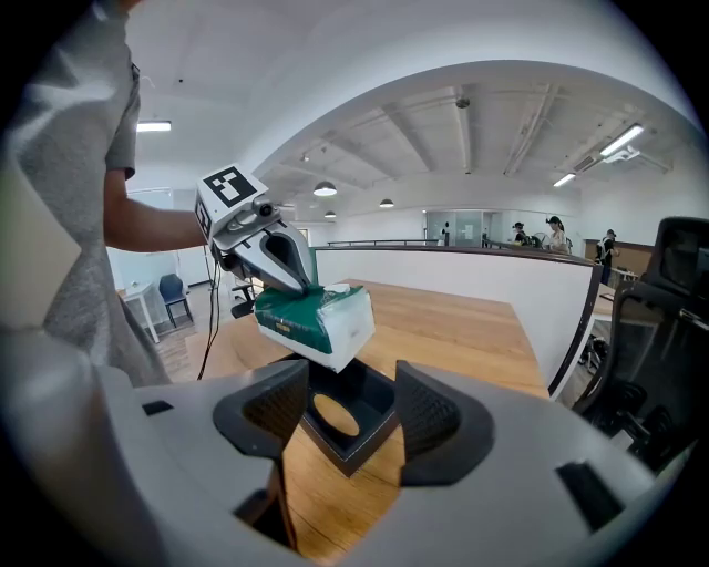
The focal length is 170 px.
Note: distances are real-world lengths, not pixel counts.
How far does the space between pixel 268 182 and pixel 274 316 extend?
5.826 meters

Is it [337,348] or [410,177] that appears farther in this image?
[410,177]

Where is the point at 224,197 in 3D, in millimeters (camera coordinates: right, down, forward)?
(-157, -97, 156)

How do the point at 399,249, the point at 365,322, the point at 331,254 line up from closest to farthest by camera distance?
1. the point at 365,322
2. the point at 399,249
3. the point at 331,254

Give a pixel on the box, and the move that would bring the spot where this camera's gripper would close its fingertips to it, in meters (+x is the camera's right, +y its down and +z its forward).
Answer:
[370, 402], offset (0.033, 0.178, 0.166)

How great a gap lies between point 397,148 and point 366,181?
6.041ft

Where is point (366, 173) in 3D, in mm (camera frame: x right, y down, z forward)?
(303, -3410, 4837)

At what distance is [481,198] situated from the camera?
172.43 inches

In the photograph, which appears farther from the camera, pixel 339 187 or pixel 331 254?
pixel 339 187

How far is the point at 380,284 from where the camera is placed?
1072mm

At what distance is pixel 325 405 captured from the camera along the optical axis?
0.282 m

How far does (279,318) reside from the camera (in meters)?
0.183

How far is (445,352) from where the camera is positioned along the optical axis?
407mm

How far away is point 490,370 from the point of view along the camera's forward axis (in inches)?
12.47

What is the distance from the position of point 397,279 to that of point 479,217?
19.001 ft

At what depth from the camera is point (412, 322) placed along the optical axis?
1.907 ft

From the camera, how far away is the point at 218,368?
1.121 feet
